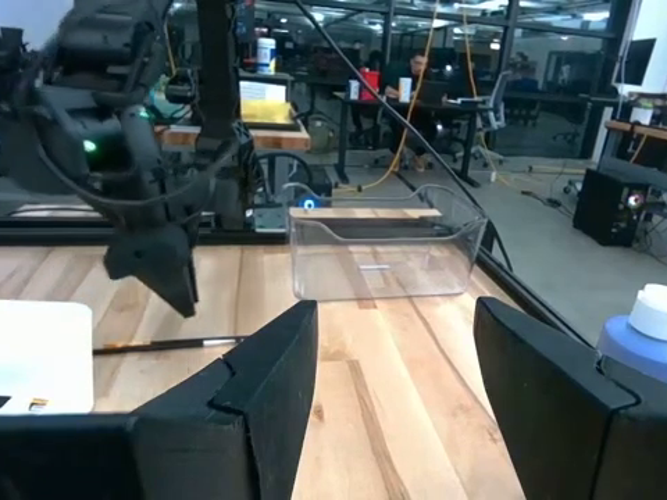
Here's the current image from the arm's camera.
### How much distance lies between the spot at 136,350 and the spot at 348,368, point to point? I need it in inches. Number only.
8.3

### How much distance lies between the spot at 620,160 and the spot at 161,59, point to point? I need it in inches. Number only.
150.1

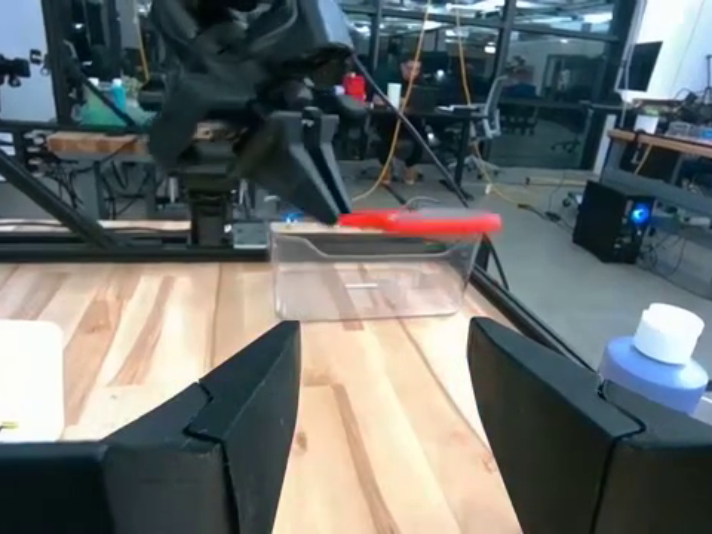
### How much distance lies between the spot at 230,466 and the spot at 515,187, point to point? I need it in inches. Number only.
193.6

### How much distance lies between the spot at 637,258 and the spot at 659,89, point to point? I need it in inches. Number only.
61.6

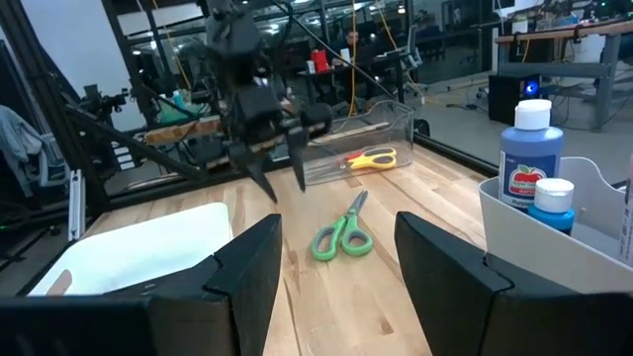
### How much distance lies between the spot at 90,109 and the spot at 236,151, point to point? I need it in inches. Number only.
70.6

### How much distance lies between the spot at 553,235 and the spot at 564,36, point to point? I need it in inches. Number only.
135.0

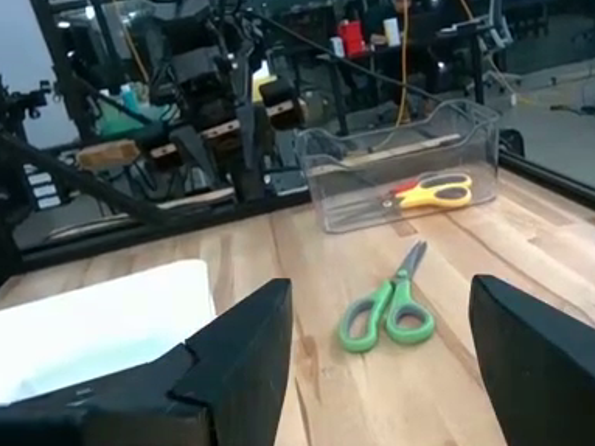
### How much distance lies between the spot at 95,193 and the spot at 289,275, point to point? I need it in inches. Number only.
13.7

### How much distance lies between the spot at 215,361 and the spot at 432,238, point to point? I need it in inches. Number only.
20.9

